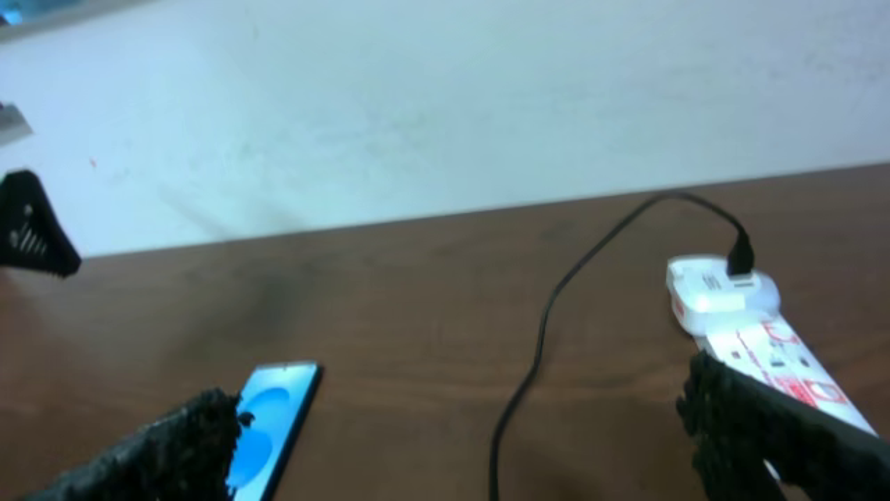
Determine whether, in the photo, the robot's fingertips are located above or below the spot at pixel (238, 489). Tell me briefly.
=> The robot's fingertips appear above the spot at pixel (238, 489) in the photo.
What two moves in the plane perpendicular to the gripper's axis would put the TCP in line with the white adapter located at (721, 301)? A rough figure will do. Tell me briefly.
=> The gripper should go 21 cm right and 10 cm down.
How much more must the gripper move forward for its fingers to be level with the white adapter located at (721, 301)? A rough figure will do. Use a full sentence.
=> Along the tool axis, the white adapter located at (721, 301) sits beyond the tool tip by 22 cm.
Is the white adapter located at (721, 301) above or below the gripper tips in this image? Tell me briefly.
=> In the image, the white adapter located at (721, 301) is above the gripper tips.
